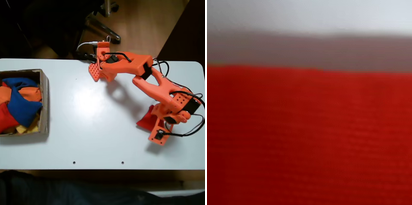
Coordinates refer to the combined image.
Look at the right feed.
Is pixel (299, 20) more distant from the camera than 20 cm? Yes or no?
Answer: No
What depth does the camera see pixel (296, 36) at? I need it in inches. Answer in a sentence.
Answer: The camera is separated from pixel (296, 36) by 4 in.
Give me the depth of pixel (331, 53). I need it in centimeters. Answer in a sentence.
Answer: The range from the camera to pixel (331, 53) is 11 cm.
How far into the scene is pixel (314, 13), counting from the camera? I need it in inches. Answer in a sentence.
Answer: Pixel (314, 13) has a depth from the camera of 4 in.
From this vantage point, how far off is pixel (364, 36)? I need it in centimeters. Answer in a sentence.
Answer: Pixel (364, 36) appears at a camera distance of 11 cm.
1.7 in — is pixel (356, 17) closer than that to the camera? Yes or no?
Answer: No
